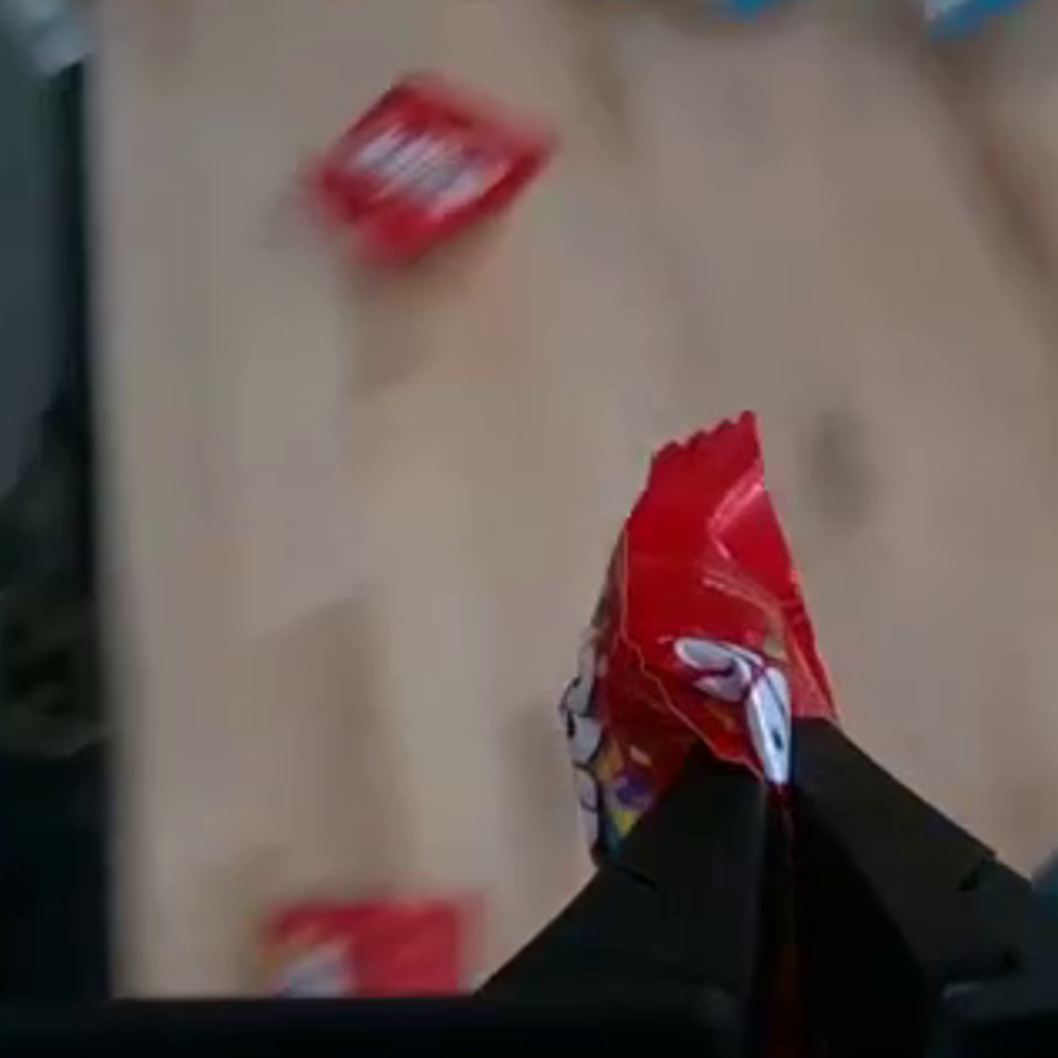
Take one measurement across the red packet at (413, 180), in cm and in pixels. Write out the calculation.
Physical size ~ 6.6 cm
Opposite edges: (359, 236), (486, 108)
Size in pixels = sqrt((486 - 359)**2 + (236 - 108)**2) = 180 px
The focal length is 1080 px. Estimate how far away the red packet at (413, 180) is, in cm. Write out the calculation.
Distance = focal length * physical size / size in pixels = 1080 * 6.6 / 180 = 39.6 cm
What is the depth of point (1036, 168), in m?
0.32
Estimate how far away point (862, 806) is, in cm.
8.4
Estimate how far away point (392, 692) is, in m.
0.33
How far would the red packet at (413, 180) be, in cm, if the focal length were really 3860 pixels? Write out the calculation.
Distance = focal length * physical size / size in pixels = 3860 * 6.6 / 180 = 141.5 cm
